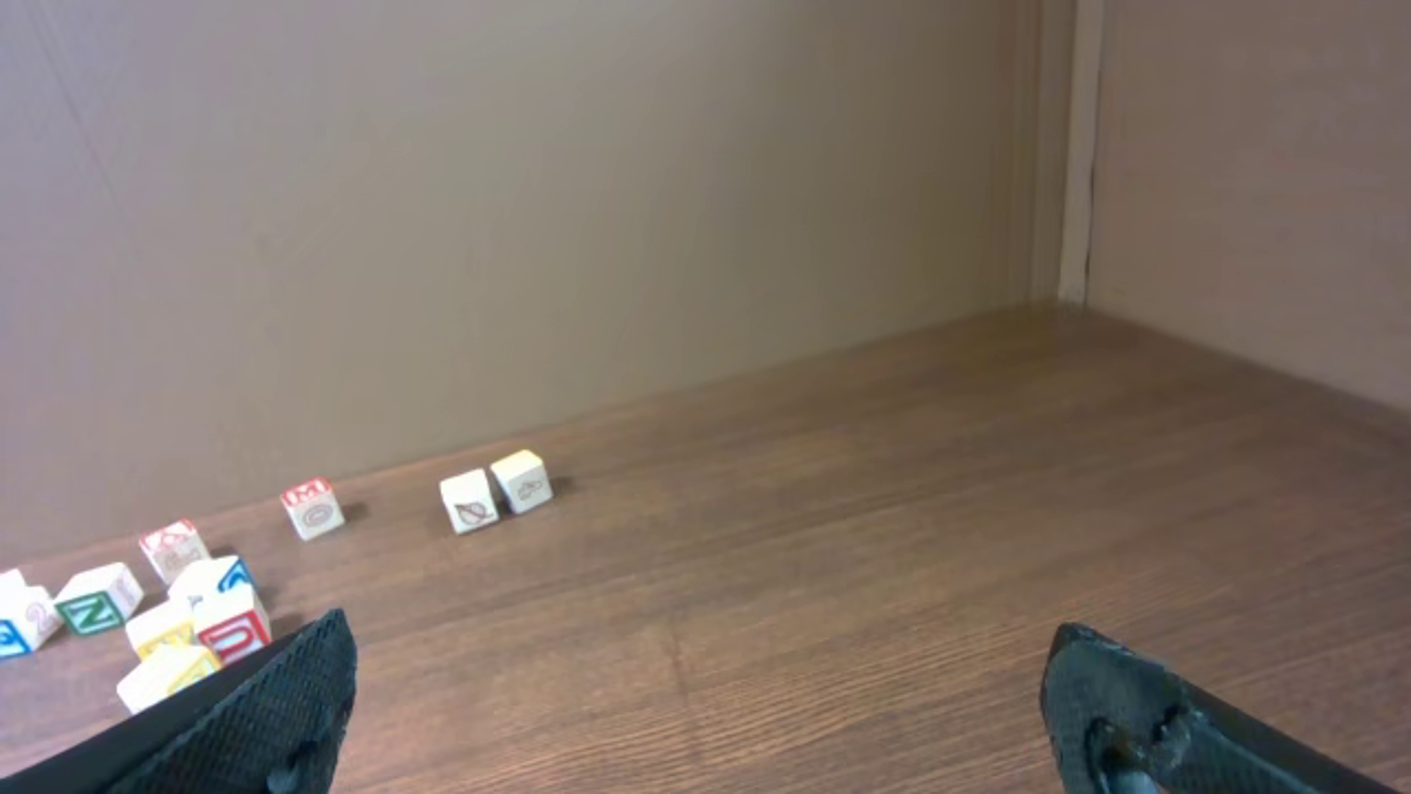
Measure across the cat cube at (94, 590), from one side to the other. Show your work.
True size ≈ 4.3 cm
Edge pixels: (83, 571), (114, 627)
Apparent size = √((114 − 83)² + (627 − 571)²) = 64 px
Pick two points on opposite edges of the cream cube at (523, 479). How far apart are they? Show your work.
True size ≈ 4.1 cm
Edge pixels: (511, 454), (537, 506)
Apparent size = √((537 − 511)² + (506 − 454)²) = 58 px
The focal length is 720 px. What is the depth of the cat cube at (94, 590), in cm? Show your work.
Depth = focal length × true size / apparent size = 720 × 4.3 / 64 = 48.4 cm
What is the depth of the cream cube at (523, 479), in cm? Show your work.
Depth = focal length × true size / apparent size = 720 × 4.1 / 58 = 50.9 cm
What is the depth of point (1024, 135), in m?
0.653
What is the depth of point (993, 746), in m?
0.285
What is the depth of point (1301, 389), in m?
0.493
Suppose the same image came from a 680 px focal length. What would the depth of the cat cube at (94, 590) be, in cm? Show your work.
Depth = focal length × true size / apparent size = 680 × 4.3 / 64 = 45.7 cm
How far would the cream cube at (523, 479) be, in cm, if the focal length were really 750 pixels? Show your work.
Depth = focal length × true size / apparent size = 750 × 4.1 / 58 = 53.0 cm
